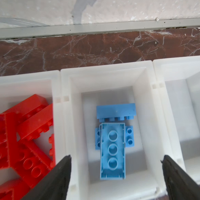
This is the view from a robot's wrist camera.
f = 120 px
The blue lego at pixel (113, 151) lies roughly 6 cm from the fingertips.
